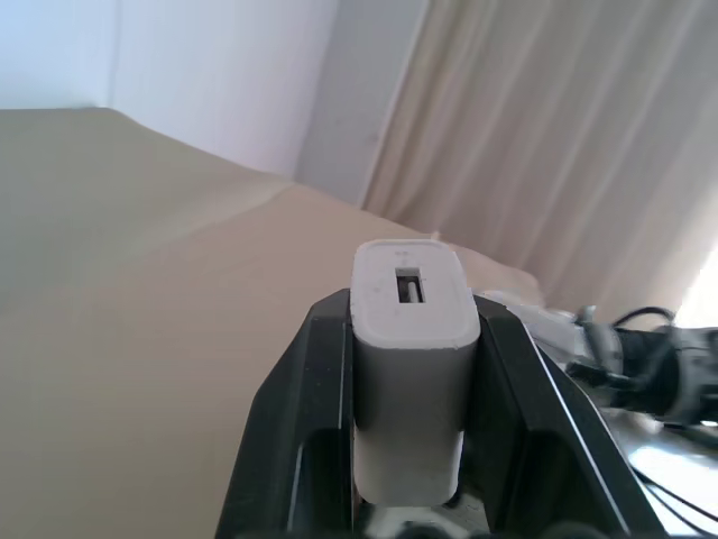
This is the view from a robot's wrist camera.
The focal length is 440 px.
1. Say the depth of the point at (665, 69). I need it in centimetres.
114.3 centimetres
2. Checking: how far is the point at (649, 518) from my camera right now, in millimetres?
52 millimetres
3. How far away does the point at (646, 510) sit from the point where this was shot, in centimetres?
5.3 centimetres
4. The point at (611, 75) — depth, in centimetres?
118.0 centimetres
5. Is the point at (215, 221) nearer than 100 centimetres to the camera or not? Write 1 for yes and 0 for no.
1
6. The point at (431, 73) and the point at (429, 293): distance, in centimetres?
134.1 centimetres
